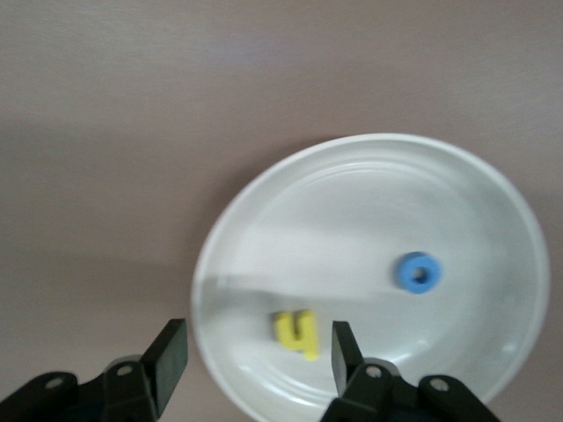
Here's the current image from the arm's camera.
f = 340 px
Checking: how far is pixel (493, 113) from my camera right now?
19cm
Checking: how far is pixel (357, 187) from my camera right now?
19cm
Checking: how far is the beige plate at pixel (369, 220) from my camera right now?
20cm
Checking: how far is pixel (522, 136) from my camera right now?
19cm
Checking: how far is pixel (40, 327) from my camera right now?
22cm
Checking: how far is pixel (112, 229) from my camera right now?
21cm
